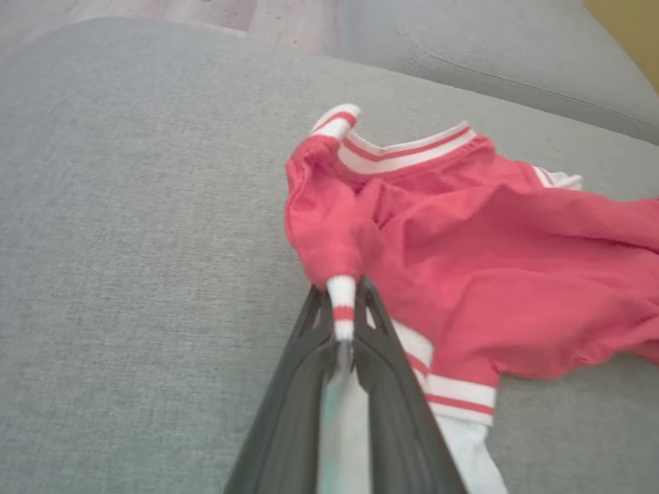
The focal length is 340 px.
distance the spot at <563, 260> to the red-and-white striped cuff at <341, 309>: 181 millimetres.
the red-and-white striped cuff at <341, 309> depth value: 86 millimetres.
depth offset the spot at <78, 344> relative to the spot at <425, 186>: -71 millimetres.
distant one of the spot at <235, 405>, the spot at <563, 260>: The spot at <563, 260>.
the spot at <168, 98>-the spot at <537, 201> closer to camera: The spot at <537, 201>.
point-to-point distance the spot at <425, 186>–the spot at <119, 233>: 178 millimetres.
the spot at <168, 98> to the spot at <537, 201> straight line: 252 millimetres.
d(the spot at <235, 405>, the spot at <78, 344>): 74 millimetres.
